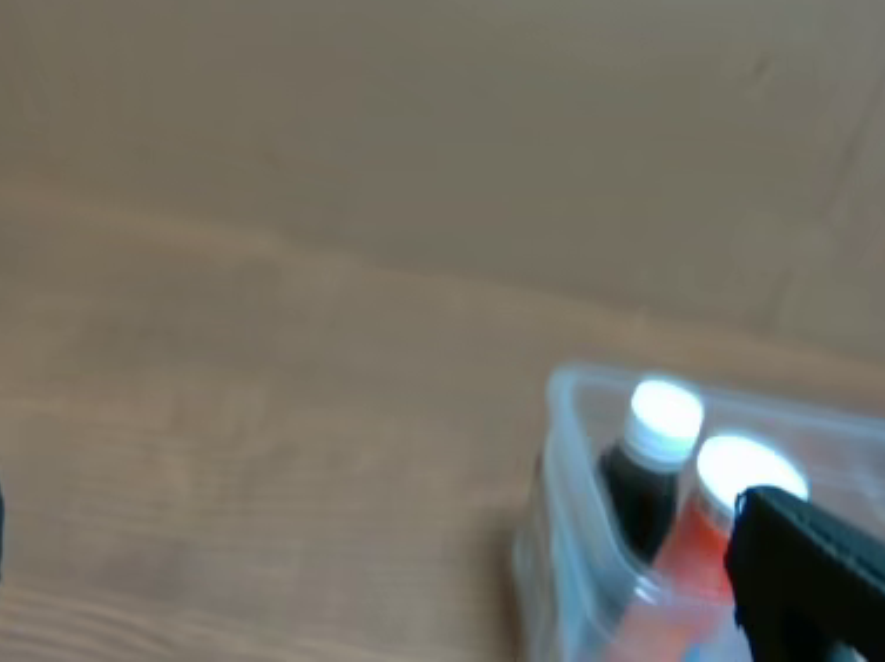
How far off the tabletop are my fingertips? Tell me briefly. The drop is 21.8 cm.
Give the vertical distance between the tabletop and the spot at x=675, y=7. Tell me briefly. It's 24.8 cm up.
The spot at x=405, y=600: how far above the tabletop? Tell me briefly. It's 0.0 cm up.
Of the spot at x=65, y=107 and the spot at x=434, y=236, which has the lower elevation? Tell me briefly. It's the spot at x=434, y=236.
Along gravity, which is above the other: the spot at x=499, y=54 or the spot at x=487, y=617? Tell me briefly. The spot at x=499, y=54 is higher.
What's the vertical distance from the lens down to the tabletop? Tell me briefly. The camera is at 28.9 cm.
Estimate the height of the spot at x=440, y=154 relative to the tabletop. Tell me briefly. Its height is 10.0 cm.
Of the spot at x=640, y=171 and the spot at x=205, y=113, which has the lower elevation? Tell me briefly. The spot at x=205, y=113 is lower.
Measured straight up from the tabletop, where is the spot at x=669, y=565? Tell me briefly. Its height is 10.6 cm.
